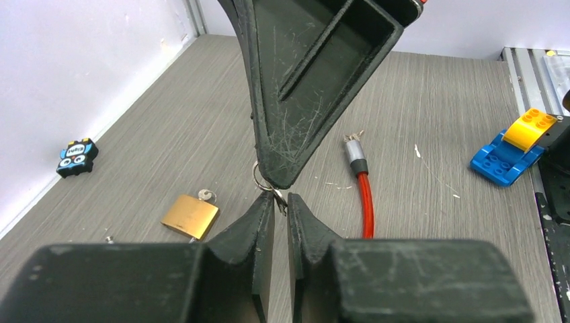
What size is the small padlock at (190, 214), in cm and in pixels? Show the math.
True span ≈ 5.3 cm
Edge pixels: (181, 233), (199, 198)
Span in pixels = sqrt((199 - 181)^2 + (233 - 198)^2) = 39 px
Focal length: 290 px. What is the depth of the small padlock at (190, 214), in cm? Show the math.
Depth = focal length * true span / span in pixels = 290 * 5.3 / 39 = 39.4 cm
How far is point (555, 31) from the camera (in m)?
0.549
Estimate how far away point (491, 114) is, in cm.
48.4
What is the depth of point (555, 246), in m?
0.342
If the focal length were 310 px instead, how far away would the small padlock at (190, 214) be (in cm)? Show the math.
Depth = focal length * true span / span in pixels = 310 * 5.3 / 39 = 42.1 cm
